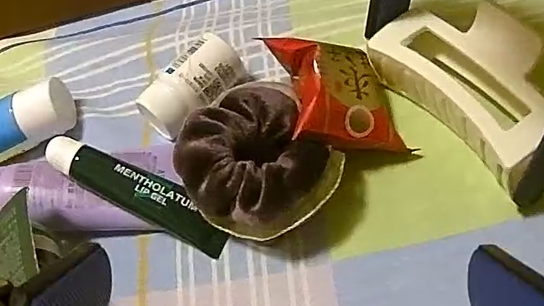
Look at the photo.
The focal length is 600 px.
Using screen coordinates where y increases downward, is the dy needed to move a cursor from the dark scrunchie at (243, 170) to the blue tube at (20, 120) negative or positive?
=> negative
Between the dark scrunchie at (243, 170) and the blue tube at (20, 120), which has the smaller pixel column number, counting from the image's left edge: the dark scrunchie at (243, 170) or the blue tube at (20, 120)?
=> the blue tube
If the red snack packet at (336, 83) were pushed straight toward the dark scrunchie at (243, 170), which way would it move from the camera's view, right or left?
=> left
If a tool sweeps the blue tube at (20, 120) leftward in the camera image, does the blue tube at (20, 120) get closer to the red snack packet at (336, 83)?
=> no
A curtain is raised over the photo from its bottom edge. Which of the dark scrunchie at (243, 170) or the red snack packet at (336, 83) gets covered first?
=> the dark scrunchie
